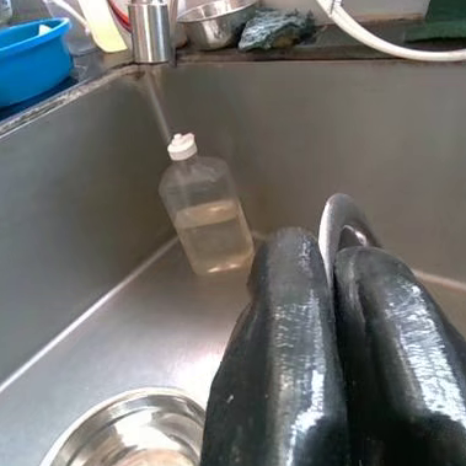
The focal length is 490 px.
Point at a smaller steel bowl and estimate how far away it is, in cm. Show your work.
Pixel: (214, 23)
Edges: (187, 33), (253, 14)
Size in pixels = sqrt((253 - 187)^2 + (33 - 14)^2) = 69 px
Physical size: about 7.2 cm
Depth = focal length * physical size / size in pixels = 490 * 7.2 / 69 = 51.1 cm
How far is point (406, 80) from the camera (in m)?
0.388
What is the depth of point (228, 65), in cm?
49.0
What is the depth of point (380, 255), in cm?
7.8
